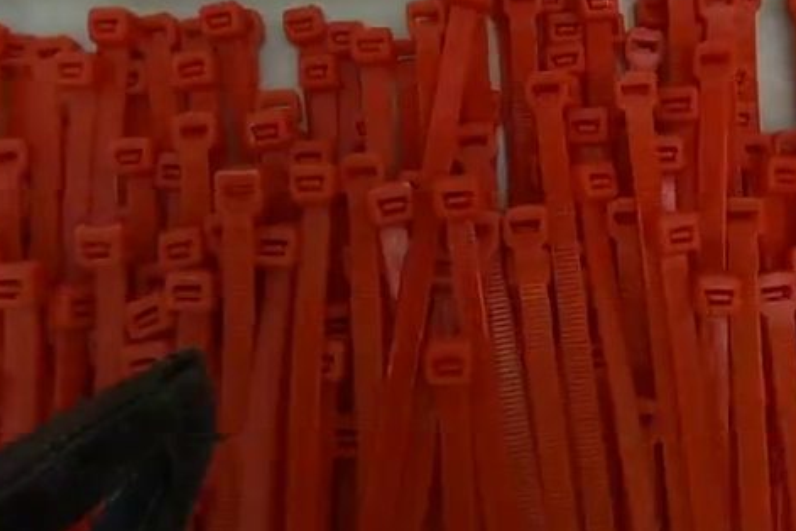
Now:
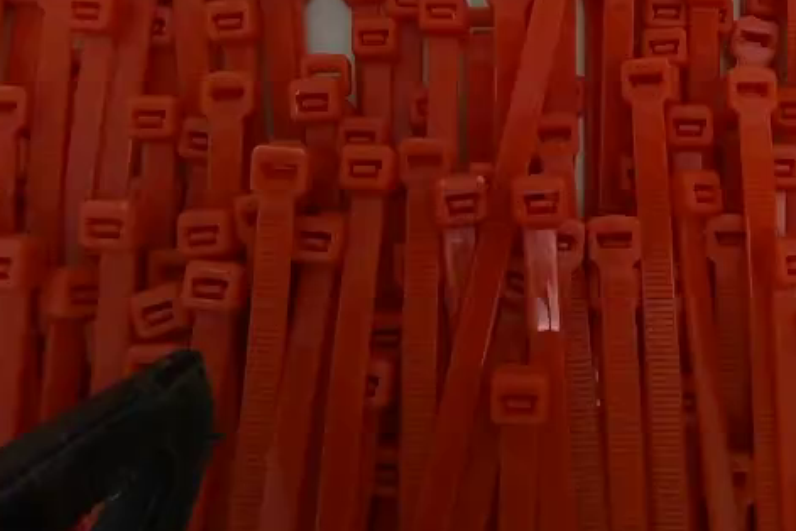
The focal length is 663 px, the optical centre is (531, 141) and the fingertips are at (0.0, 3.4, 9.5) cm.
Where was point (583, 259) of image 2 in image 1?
[500, 244]
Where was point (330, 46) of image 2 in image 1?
[281, 82]
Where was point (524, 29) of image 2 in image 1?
[440, 56]
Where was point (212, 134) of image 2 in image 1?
[183, 165]
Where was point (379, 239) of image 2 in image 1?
[327, 241]
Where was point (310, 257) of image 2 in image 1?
[270, 262]
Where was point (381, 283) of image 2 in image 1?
[331, 278]
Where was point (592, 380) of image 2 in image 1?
[515, 345]
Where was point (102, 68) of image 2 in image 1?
[87, 117]
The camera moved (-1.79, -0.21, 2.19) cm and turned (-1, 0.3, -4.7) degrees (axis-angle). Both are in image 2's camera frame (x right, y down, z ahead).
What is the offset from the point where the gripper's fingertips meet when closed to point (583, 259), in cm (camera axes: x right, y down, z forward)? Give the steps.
Match in image 1: (500, 244)
Lens distortion: small
Corrected for the turn = (500, 244) rotated by (1, -0.3, 4.7) degrees = (489, 229)
Shift in x = 489 − 583 = -94 px
Pixels from centre = 489 − 531 = -42 px
Depth = (focal length × move right − pixels from centre × move ahead) ÷ shift = (663 × (-1.79) − (-42) × 2.19) ÷ (-94) = (-1186.77 − (-91.98)) ÷ (-94) = -1094.79 ÷ (-94) = 11.6 cm
Right of the camera = (x − centre x) × depth ÷ focal length = (583 − 531) × 11.6 ÷ 663 = 0.9 cm
Down from the camera = (y − centre y) × depth ÷ focal length = (259 − 141) × 11.6 ÷ 663 = 2.1 cm
From the fingertips = (right, down, depth) − fingertips = (0.9, 2.1, 11.6) − (0.0, 3.4, 9.5) = (0.9, -1.3, 2.1) cm
Between the fingers? no
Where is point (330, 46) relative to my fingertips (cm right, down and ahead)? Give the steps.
Match in image 1: (281, 82)
Lens distortion: small
Corrected for the turn = (281, 82) rotated by (1, -0.3, 4.7) degrees = (283, 50)
Shift in x = 283 − 330 = -47 px
Pixels from centre = 283 − 531 = -248 px
Depth = (focal length × move right − pixels from centre × move ahead) ÷ shift = (663 × (-1.79) − (-248) × 2.19) ÷ (-47) = (-1186.77 − (-543.12)) ÷ (-47) = -643.65 ÷ (-47) = 13.7 cm
Right of the camera = (x − centre x) × depth ÷ focal length = (330 − 531) × 13.7 ÷ 663 = -4.2 cm
Down from the camera = (y − centre y) × depth ÷ focal length = (46 − 141) × 13.7 ÷ 663 = -2.0 cm
From the fingertips = (right, down, depth) − fingertips = (-4.2, -2.0, 13.7) − (0.0, 3.4, 9.5) = (-4.2, -5.4, 4.2) cm
Between the fingers? no
